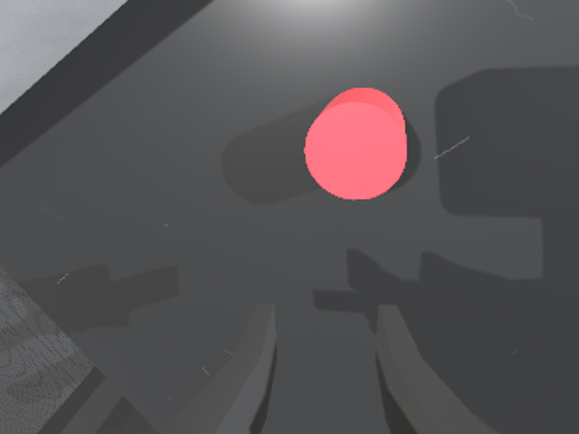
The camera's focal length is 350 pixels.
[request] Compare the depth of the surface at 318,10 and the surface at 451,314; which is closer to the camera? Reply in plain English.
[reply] The surface at 318,10 is the nearer one.
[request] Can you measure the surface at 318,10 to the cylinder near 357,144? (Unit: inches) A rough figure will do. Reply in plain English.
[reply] Around 2 inches, point to point.
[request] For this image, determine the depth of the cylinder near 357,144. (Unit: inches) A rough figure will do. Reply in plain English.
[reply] About 4 inches.
